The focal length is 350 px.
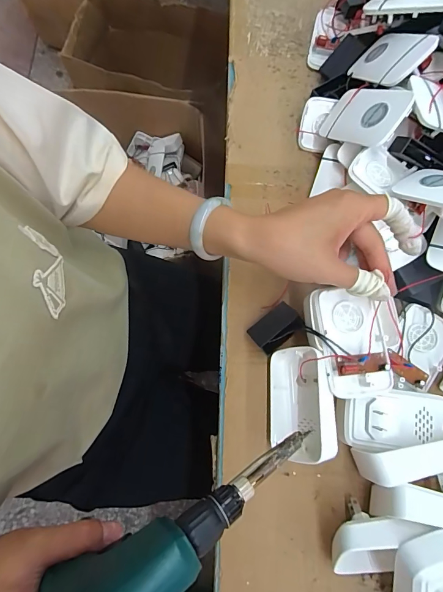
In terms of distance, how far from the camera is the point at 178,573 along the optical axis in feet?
0.556

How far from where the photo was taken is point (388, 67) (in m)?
0.370

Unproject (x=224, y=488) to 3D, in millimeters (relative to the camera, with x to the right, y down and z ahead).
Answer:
(2, 114, 208)

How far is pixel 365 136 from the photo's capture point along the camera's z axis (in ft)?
1.131

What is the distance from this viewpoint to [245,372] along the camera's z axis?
0.352 metres

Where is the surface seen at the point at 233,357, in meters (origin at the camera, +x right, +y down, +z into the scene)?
(0.012, 0.062, 0.355)

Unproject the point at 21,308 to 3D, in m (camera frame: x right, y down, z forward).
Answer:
(-0.128, 0.008, 0.226)

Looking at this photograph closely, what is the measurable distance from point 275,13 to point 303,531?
0.610 meters

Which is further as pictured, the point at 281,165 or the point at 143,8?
the point at 143,8

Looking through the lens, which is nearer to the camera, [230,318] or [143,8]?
[230,318]

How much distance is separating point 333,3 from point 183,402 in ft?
1.856

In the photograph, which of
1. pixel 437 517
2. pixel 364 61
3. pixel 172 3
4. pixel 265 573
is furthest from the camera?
pixel 172 3

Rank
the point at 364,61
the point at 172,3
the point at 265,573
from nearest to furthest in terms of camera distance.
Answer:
the point at 265,573, the point at 364,61, the point at 172,3

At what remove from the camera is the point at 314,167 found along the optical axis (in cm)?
41.4

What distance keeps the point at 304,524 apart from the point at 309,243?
25.0 cm

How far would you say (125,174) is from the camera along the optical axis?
1.103 ft

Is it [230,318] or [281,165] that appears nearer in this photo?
[230,318]

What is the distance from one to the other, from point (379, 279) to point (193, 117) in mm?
778

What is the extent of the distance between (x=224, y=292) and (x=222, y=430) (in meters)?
0.136

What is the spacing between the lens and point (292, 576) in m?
0.305

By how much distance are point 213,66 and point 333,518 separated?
1249 millimetres

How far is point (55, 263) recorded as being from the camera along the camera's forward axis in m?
0.255

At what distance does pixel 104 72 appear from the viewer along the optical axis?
89.5 centimetres
